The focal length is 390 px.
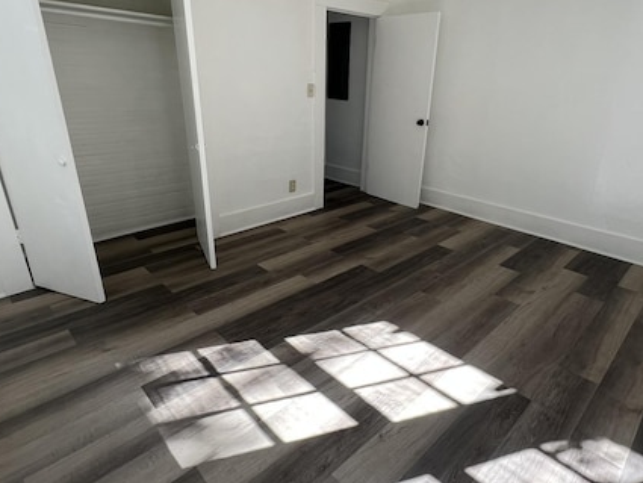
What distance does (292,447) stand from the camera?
1.66 meters

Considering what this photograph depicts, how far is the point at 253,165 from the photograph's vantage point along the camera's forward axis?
3.72m

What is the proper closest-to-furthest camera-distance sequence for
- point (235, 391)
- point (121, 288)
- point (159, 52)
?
point (235, 391) < point (121, 288) < point (159, 52)

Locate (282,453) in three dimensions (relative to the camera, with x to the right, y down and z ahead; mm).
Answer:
(-155, 868, 1635)

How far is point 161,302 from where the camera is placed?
267 cm

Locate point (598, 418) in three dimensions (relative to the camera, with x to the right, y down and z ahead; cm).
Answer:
(130, 82, 177)

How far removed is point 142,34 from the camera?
3386 millimetres

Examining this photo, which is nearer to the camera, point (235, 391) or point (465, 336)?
point (235, 391)

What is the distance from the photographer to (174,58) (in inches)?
142

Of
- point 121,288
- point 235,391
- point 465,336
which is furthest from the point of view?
point 121,288

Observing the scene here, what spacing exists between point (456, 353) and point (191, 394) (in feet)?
4.67

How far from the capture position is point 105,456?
1.64 metres

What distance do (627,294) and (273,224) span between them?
3052 millimetres

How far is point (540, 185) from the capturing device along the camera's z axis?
3.61 metres

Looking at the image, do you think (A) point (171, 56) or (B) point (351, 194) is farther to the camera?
(B) point (351, 194)

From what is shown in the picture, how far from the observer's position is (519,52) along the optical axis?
3444 millimetres

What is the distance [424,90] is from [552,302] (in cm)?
253

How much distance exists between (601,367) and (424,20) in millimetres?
3475

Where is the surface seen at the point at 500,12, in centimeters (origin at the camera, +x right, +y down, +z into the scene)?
(168, -215, 347)

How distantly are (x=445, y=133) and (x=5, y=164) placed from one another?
382 centimetres

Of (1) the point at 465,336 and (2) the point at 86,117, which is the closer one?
(1) the point at 465,336

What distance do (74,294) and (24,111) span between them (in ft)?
3.85

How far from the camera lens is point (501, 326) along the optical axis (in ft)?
7.91
